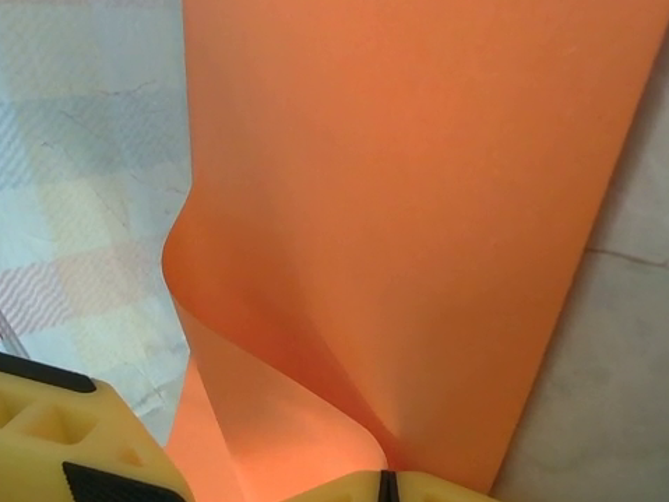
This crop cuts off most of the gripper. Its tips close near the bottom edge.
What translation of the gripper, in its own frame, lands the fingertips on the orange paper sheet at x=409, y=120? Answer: Right by 0.002 metres / up by 0.061 metres / forward by 0.007 metres.
